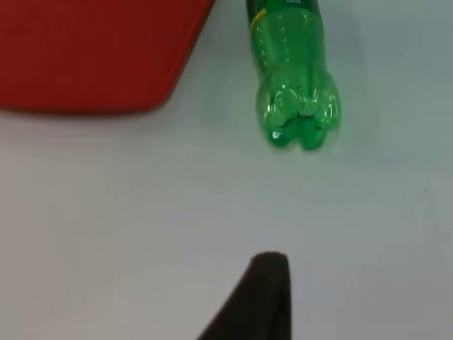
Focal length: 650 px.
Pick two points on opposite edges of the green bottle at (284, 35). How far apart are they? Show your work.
Physical size ≈ 5.6 cm
Opposite edges: (252, 39), (323, 31)
Apparent size = sqrt((323 - 252)^2 + (39 - 31)^2) = 71 px
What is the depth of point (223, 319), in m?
0.09
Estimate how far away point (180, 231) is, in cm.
44.4
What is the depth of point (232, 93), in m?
0.53
